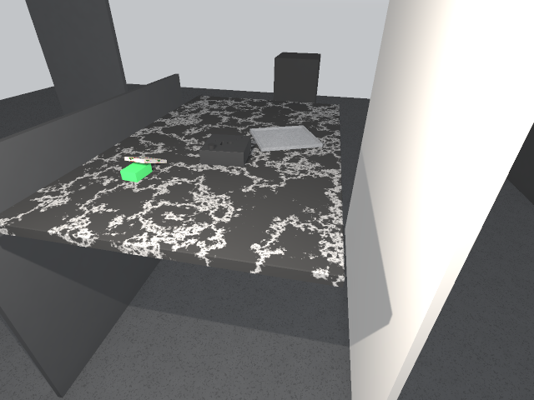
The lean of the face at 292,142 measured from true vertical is 87 degrees.
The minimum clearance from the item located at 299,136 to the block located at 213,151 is 3.0 cm.
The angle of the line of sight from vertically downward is 58 degrees.
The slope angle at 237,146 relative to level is 0 degrees.
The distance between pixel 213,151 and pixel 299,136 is 38.4 cm.
